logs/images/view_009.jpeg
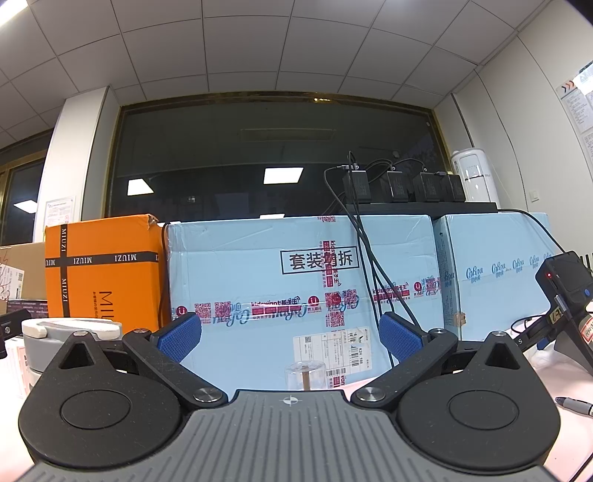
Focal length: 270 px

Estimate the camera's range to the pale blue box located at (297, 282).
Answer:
0.42 metres
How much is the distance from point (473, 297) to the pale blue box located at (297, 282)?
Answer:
0.38 metres
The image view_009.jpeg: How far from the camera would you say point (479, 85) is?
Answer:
1.82 metres
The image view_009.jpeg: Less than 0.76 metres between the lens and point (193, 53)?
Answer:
No
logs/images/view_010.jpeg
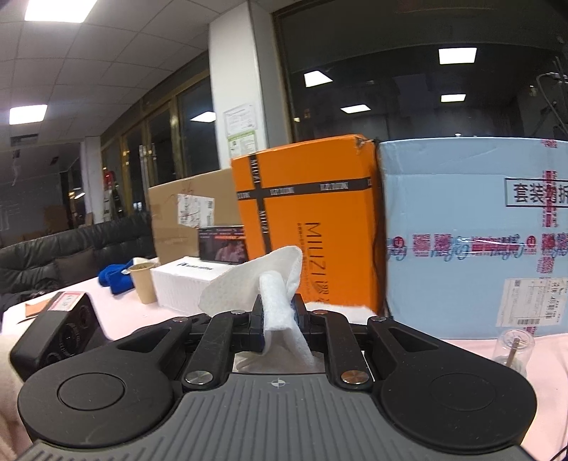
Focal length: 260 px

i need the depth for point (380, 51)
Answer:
2.21 metres
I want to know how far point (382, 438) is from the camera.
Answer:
0.04 metres
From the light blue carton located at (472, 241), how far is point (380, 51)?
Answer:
2.96 metres
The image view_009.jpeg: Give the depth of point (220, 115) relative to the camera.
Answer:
2.35 metres
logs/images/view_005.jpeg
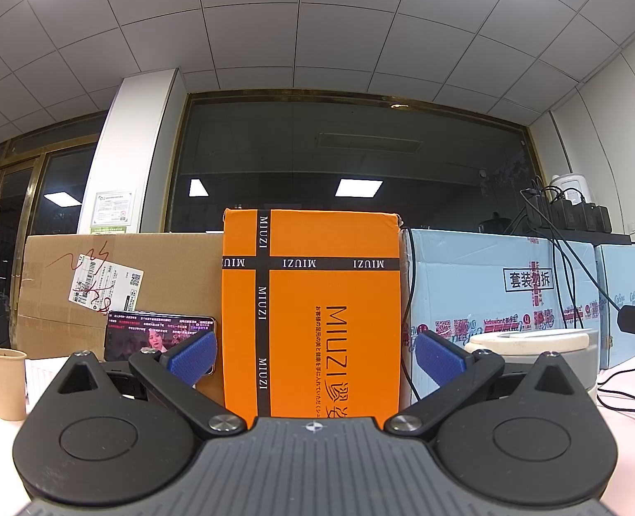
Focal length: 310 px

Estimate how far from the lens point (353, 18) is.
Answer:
1.53 metres
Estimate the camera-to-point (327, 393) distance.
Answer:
0.32 metres
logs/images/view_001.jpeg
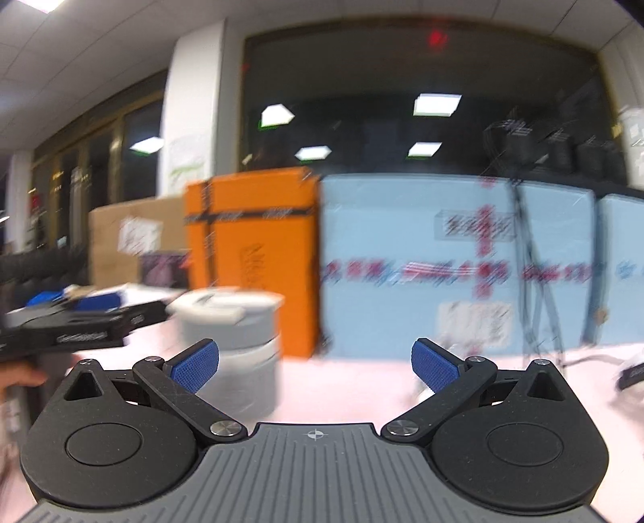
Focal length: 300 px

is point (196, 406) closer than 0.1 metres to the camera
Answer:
Yes
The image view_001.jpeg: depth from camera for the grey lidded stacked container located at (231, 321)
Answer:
0.19 metres
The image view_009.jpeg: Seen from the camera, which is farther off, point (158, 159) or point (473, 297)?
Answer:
Point (158, 159)
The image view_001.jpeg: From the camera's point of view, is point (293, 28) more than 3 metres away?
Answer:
No
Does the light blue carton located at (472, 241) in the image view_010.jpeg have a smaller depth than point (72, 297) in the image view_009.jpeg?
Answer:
Yes
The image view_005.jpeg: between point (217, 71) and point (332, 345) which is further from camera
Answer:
Point (217, 71)
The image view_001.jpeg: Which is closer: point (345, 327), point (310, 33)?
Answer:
Point (345, 327)
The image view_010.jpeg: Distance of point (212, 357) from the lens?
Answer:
0.06 metres
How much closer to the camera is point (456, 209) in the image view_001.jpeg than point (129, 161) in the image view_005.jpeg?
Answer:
1.28 metres
